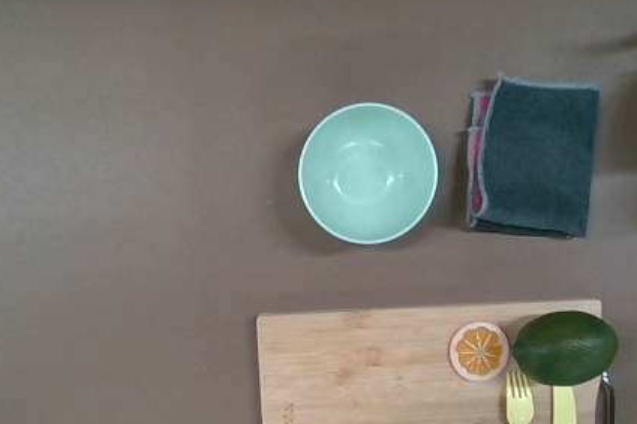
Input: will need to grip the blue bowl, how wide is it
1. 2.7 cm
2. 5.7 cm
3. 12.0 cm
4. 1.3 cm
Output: 3.
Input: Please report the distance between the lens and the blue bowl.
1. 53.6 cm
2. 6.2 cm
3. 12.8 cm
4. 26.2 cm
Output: 1.
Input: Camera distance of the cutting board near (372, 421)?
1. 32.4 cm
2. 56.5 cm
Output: 2.
